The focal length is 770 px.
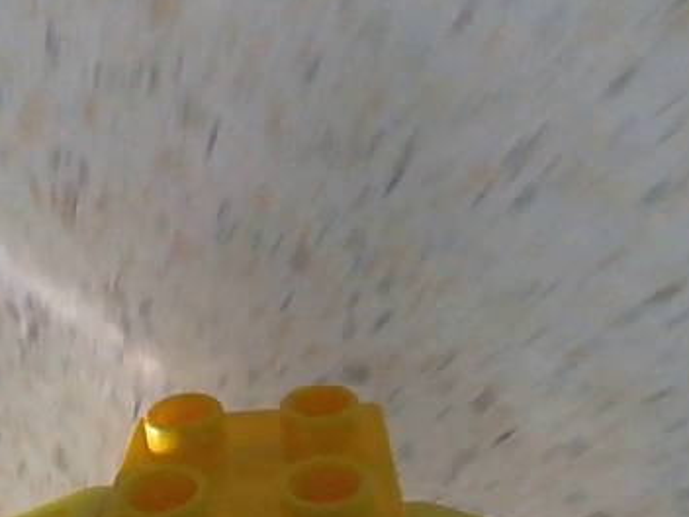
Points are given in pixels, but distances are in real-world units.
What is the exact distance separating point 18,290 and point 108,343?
0.057 ft

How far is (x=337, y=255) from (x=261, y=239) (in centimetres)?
1.2

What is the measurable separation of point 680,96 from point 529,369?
0.046m

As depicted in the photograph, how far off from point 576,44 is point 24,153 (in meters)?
0.085

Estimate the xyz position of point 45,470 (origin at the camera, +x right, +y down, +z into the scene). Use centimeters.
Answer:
(-5.2, 3.7, 12.8)

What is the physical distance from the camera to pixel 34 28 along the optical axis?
0.113m

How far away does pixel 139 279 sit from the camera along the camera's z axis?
0.121 m

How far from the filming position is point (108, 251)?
120 mm

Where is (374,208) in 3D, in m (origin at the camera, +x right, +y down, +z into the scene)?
(0.004, -0.008, 0.119)

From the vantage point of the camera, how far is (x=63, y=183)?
0.388ft

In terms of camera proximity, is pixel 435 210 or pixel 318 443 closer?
pixel 318 443

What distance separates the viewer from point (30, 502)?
0.130 metres

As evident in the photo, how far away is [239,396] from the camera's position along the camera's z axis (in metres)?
0.125

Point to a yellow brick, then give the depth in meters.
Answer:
(249, 500), 0.079 meters

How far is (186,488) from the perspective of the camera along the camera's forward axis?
0.078 m

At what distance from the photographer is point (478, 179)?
0.118 metres

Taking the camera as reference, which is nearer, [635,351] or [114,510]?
[114,510]
